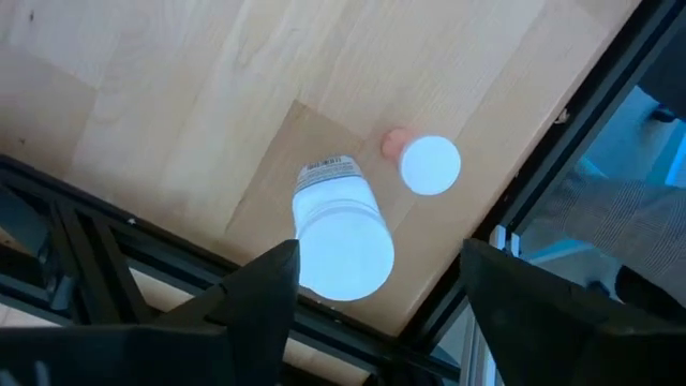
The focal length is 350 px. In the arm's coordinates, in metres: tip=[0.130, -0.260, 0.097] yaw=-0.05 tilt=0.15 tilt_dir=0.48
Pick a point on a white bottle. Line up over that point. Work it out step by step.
White bottle: pixel (341, 231)
Where the gripper would land: (365, 229)
Gap right in the image ≈ -0.009 m
Gap up in the image ≈ 0.000 m
Image right, in the arm's axes = (cos(yaw), sin(yaw)) = (cos(-0.05), sin(-0.05)) = (0.999, -0.050)
Image up, in the arm's axes = (-sin(yaw), cos(yaw)) = (0.050, 0.999)
Move = gap right × image right + gap up × image up = -0.009 × (0.999, -0.050) + 0.000 × (0.050, 0.999) = (-0.009, 0.000) m
Goal = tip + move = (0.130, -0.260) + (-0.009, 0.000) = (0.121, -0.260) m
Length of the move = √((-0.009)² + 0.000²) = 0.009 m
Lined up before the move (within 0.02 m)? 0.009 < 0.02, so yes
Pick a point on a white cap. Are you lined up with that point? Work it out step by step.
White cap: pixel (430, 162)
Where the gripper would land: (365, 229)
Gap right in the image ≈ 0.031 m
Gap up in the image ≈ 0.022 m
Image right, in the arm's axes = (cos(yaw), sin(yaw)) = (cos(-0.05), sin(-0.05)) = (0.999, -0.050)
Image up, in the arm's axes = (-sin(yaw), cos(yaw)) = (0.050, 0.999)
Move = gap right × image right + gap up × image up = 0.031 × (0.999, -0.050) + 0.022 × (0.050, 0.999) = (0.032, 0.020) m
Goal = tip + move = (0.130, -0.260) + (0.032, 0.020) = (0.162, -0.240) m
Length of the move = √(0.032² + 0.020²) = 0.038 m
Lined up (within 0.02 m)? 0.038 ≥ 0.02, so no
